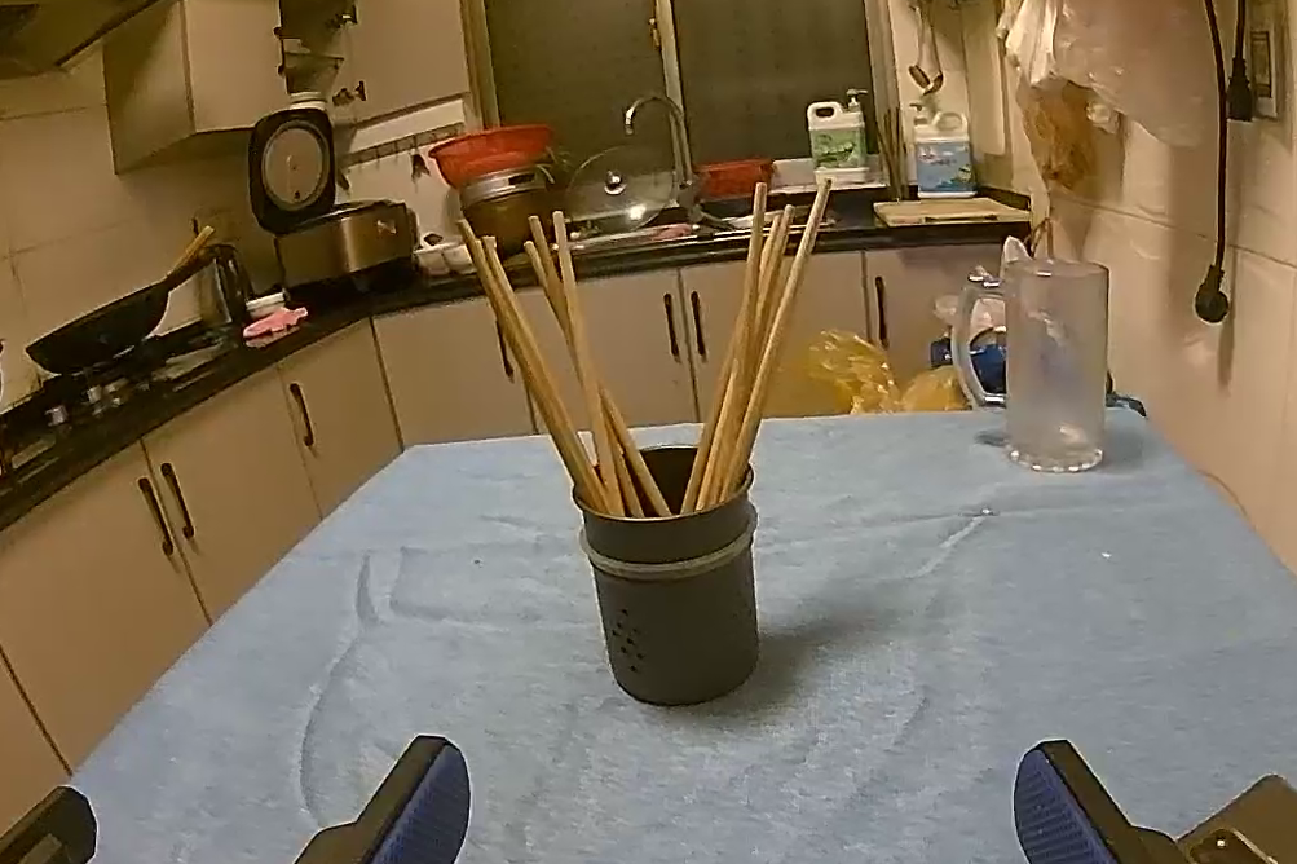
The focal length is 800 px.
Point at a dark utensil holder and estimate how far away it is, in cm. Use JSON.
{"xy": [673, 578], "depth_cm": 33.6}
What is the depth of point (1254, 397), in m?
0.644
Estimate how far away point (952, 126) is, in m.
1.685
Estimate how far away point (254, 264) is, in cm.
170.0
